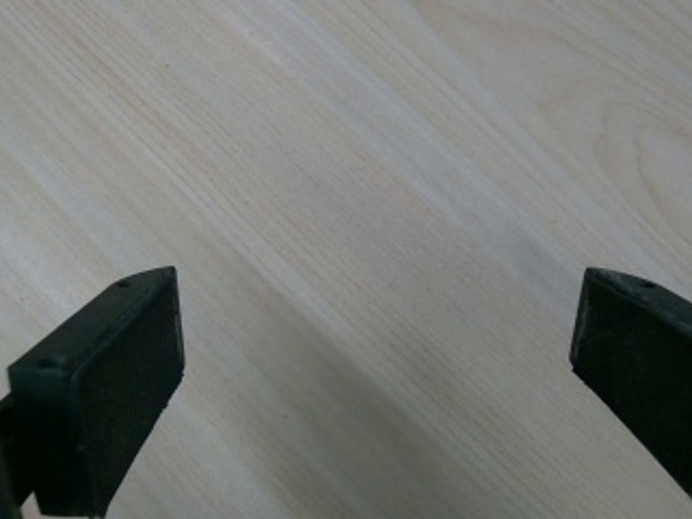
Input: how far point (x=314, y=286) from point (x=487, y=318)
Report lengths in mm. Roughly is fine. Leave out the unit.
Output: 53
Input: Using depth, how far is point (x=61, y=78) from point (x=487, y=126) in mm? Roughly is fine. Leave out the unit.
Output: 140
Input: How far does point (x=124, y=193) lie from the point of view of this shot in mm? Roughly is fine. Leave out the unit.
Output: 143
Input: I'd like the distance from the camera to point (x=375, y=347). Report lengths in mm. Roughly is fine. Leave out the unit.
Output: 138
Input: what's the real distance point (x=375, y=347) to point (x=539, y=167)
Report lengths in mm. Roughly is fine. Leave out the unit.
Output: 79
